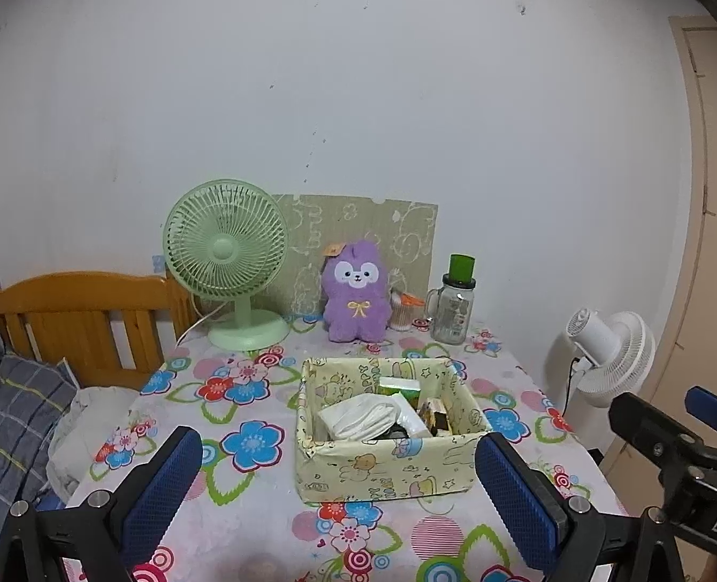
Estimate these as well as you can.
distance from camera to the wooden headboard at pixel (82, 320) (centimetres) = 70.2
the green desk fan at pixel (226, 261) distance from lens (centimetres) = 50.8
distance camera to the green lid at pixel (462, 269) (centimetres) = 65.5
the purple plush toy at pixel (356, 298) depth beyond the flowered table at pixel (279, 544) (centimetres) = 42.1
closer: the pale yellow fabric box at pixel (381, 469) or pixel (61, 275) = pale yellow fabric box at pixel (381, 469)
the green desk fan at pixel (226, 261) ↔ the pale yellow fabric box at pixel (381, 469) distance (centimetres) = 39.7
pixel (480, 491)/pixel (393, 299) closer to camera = pixel (480, 491)
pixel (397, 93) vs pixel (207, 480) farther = pixel (397, 93)
